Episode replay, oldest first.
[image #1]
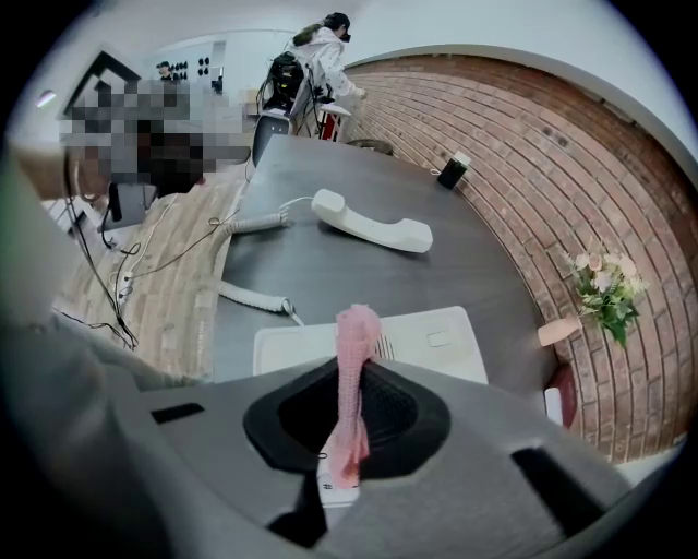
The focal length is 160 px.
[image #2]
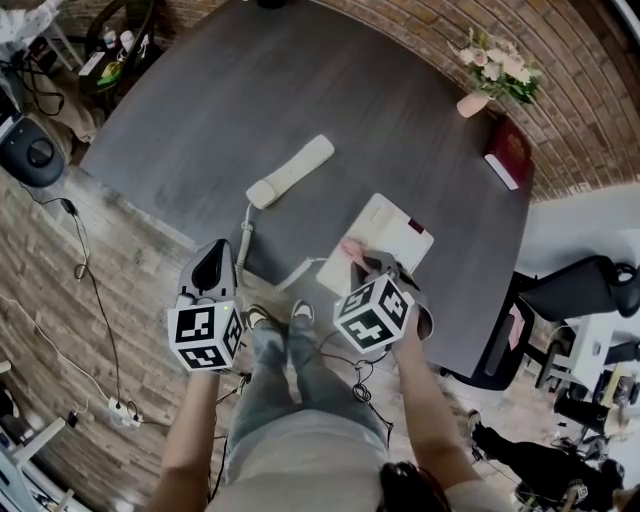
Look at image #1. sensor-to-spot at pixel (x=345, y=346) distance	9 cm
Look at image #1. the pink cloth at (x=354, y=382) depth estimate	9 cm
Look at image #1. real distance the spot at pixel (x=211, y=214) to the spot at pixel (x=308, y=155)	125 cm
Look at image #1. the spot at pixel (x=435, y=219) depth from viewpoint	39 cm
